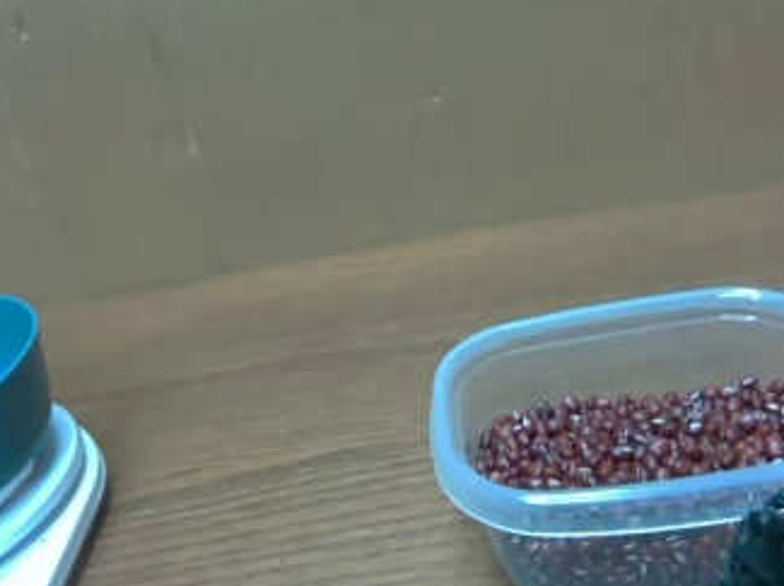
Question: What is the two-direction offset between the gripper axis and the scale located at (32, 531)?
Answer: Left: 148 mm, down: 193 mm

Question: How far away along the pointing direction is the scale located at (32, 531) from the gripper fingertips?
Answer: ~203 mm

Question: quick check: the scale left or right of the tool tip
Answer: Left

